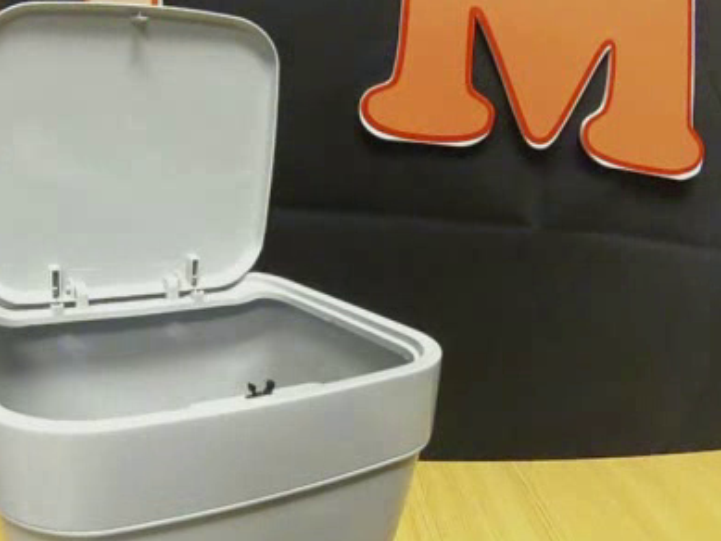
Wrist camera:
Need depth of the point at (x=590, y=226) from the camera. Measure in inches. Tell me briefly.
From the viewpoint of this photo, the point at (x=590, y=226) is 22.5 inches away.
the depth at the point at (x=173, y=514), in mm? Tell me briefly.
The distance from the camera to the point at (x=173, y=514) is 199 millimeters.
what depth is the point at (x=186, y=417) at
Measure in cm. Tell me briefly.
The distance from the camera to the point at (x=186, y=417) is 19.6 centimeters.
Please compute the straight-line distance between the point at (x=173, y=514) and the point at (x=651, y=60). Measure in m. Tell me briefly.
Taking depth into account, the point at (x=173, y=514) and the point at (x=651, y=60) are 0.606 meters apart.
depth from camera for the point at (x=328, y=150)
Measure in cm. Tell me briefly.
From where the picture was taken, the point at (x=328, y=150) is about 52.0 centimeters away.
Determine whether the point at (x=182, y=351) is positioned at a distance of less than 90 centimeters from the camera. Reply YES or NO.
YES.
